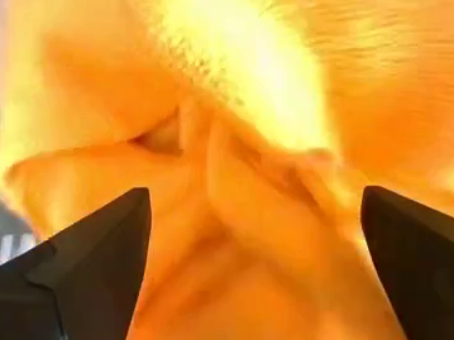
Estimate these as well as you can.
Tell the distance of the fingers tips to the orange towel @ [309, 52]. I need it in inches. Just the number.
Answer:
2
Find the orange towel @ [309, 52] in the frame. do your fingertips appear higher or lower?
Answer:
lower
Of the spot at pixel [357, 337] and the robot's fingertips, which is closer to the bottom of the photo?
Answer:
the spot at pixel [357, 337]
